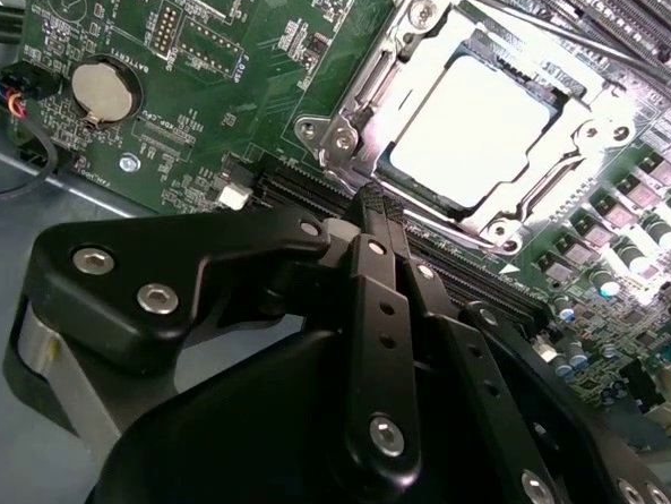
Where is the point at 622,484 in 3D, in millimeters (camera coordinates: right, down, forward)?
(50, 41, 78)

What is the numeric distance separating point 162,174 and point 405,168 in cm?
9.2

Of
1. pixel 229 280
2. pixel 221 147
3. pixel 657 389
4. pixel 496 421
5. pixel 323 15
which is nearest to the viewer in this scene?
pixel 496 421

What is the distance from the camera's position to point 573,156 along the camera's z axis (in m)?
0.156

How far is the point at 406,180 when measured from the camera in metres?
0.163

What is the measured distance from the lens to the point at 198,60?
0.147 m

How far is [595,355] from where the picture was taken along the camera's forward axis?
218 millimetres

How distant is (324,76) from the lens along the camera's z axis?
0.487 ft

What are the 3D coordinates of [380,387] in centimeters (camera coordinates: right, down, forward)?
(0.7, 2.1, 7.0)

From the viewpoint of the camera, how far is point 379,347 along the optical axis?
0.080 meters

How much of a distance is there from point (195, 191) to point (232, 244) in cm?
9.1

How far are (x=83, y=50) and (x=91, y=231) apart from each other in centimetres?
10.1

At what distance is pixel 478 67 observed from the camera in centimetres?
13.7

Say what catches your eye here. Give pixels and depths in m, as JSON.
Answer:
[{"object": "motherboard socket", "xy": [351, 99], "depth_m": 0.147}]

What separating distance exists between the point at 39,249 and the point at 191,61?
0.099m

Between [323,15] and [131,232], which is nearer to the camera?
[131,232]

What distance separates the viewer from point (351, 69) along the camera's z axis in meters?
0.147

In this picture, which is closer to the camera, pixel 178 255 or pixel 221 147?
pixel 178 255
